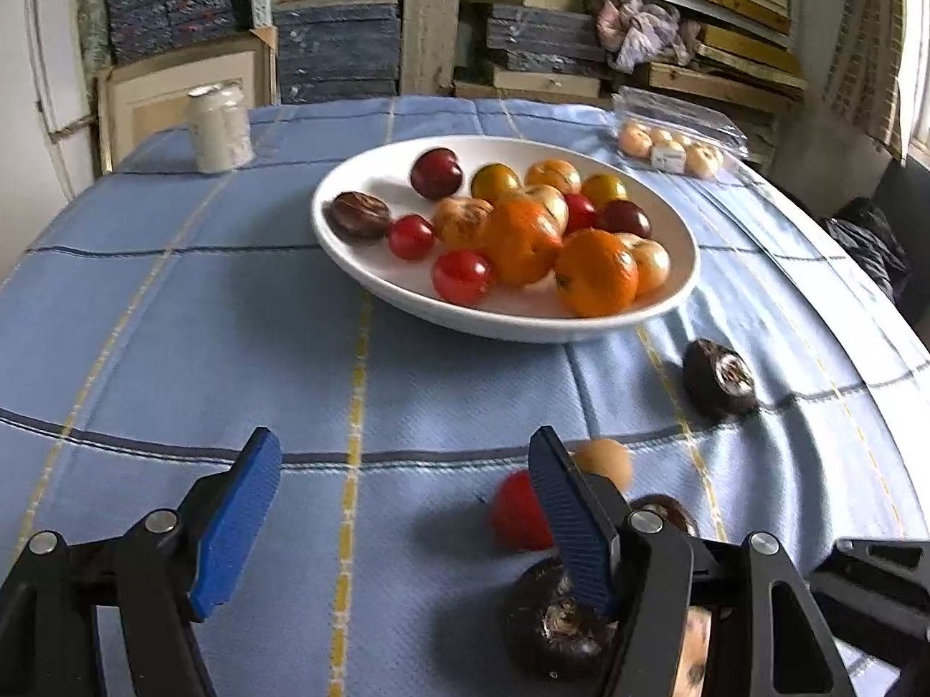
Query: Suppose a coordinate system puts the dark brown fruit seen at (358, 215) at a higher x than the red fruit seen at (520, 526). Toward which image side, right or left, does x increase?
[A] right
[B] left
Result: B
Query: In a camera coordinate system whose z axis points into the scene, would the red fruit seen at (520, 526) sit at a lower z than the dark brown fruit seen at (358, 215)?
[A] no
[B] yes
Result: B
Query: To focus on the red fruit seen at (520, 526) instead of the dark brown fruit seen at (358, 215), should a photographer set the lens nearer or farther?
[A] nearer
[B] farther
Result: A
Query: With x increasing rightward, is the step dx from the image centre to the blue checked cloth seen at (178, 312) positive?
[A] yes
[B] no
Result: B
